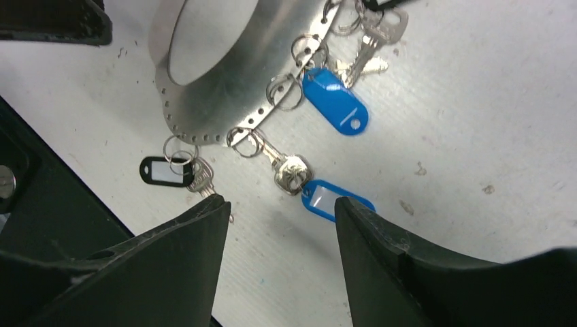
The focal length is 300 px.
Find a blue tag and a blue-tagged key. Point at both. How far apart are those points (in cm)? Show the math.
Blue tag: at (335, 101), depth ≈ 17.8 cm
Blue-tagged key: at (321, 193), depth ≈ 19.1 cm
Offset in the image plane ≈ 5.7 cm
Depth offset = 19.1 - 17.8 = 1.3 cm
Distance = sqrt(offset in the image plane^2 + depth offset^2) = sqrt(5.7^2 + 1.3^2) = 5.8 cm
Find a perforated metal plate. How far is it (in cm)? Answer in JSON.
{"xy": [221, 102], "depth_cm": 20.4}
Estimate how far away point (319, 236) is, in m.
0.19
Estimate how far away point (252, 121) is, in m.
0.20
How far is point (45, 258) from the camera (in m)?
0.27
